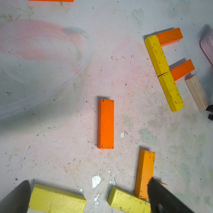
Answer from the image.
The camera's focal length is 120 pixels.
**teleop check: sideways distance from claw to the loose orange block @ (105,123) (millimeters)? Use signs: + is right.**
30

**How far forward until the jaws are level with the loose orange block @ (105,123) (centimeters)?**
12.9

